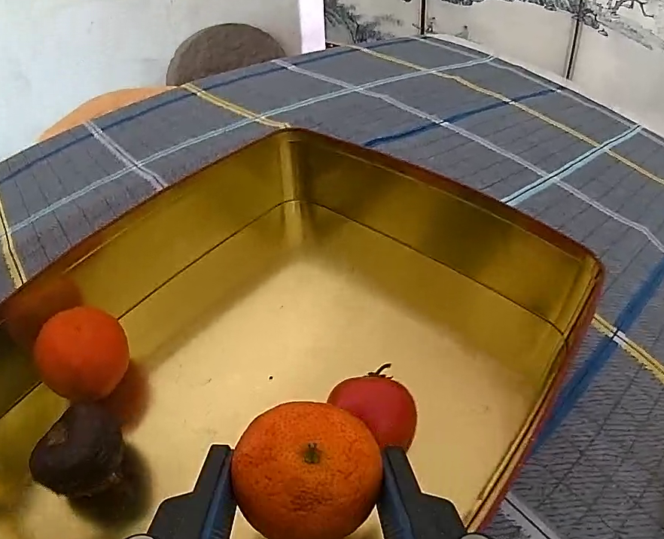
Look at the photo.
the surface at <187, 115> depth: 38.6 centimeters.
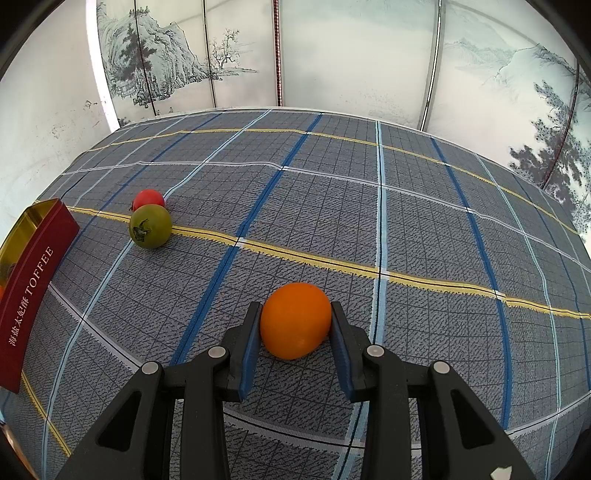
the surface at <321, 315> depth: 10.0 centimeters.
